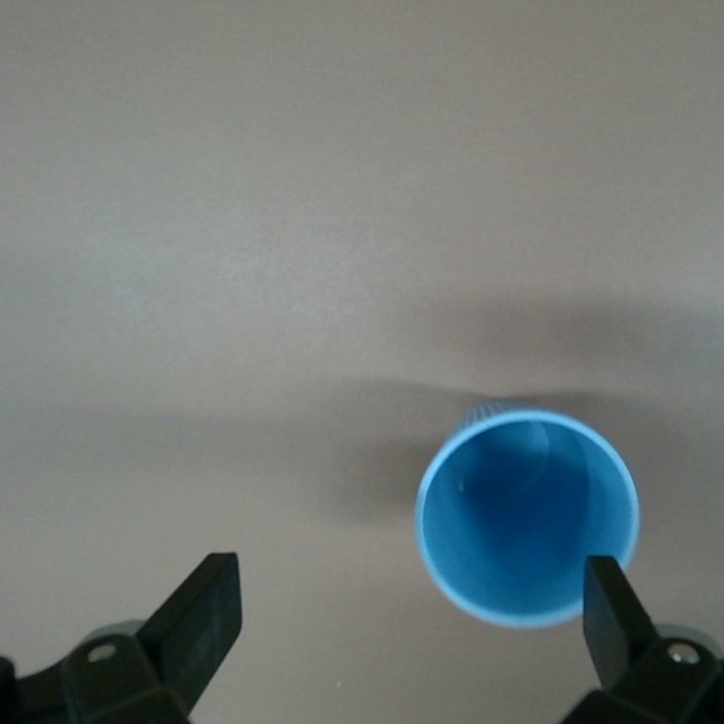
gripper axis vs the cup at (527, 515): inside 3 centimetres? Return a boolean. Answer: False
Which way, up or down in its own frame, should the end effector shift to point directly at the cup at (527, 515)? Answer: Down.
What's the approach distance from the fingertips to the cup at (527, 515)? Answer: 126 millimetres.
